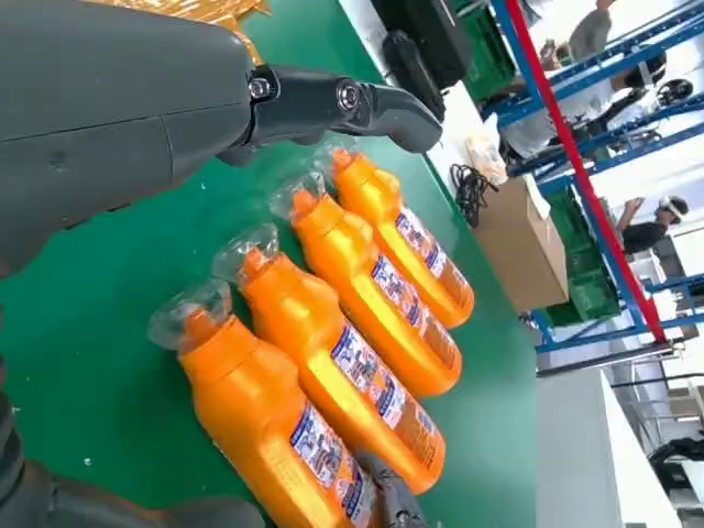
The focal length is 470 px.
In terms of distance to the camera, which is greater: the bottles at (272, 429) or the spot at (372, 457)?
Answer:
spot at (372, 457)
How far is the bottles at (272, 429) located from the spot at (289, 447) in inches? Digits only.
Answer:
0.8
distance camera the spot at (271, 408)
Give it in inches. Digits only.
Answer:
12.0
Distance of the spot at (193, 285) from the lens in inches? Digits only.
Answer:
14.5
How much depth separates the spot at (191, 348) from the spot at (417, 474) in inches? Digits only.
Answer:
4.3
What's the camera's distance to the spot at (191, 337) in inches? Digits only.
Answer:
11.9
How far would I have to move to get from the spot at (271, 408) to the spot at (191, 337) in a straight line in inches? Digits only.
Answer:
2.7
